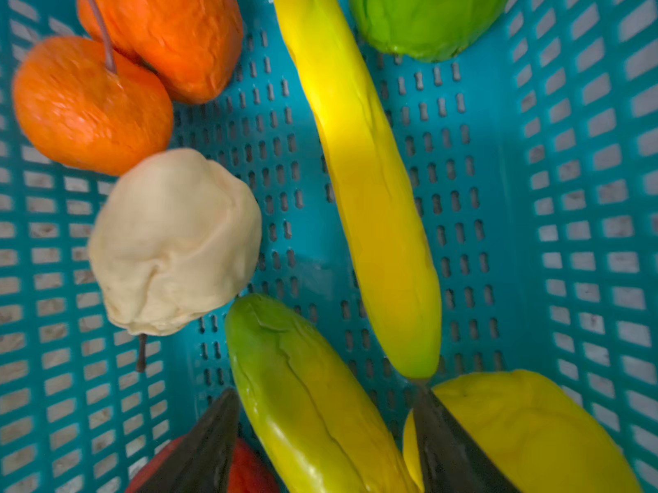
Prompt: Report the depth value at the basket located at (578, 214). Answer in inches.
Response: 4.0 in.

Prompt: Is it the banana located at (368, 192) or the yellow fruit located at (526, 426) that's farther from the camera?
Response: The banana.

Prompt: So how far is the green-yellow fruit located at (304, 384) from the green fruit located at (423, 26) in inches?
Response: 5.5 in.

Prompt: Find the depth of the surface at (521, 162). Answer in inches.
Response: 4.9 in.

